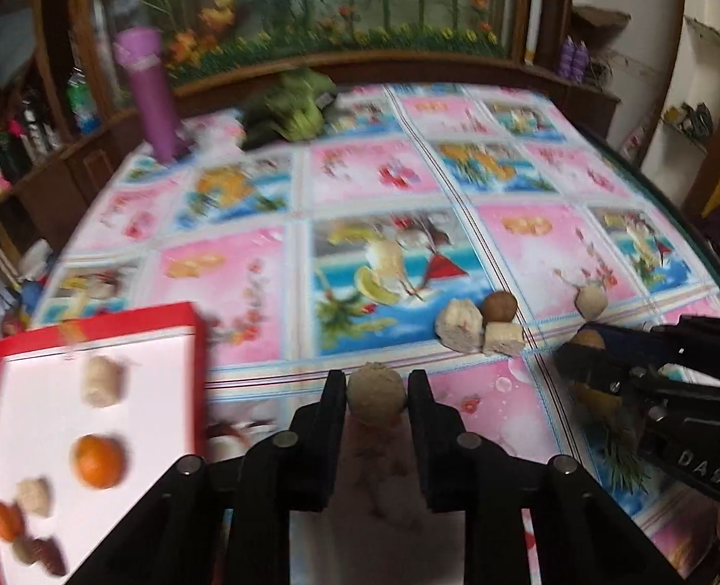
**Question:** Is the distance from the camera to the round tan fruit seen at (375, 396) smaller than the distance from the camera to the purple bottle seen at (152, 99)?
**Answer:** yep

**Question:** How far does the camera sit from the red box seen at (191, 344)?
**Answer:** Estimated at 6.2 in.

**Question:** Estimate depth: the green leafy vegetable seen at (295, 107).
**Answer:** About 12.5 in.

